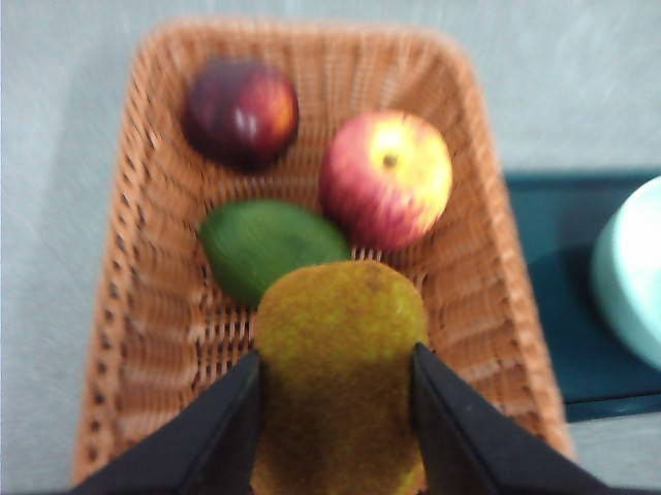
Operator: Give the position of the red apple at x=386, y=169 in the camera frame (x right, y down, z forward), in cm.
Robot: [2.4, -4.0, 23.6]
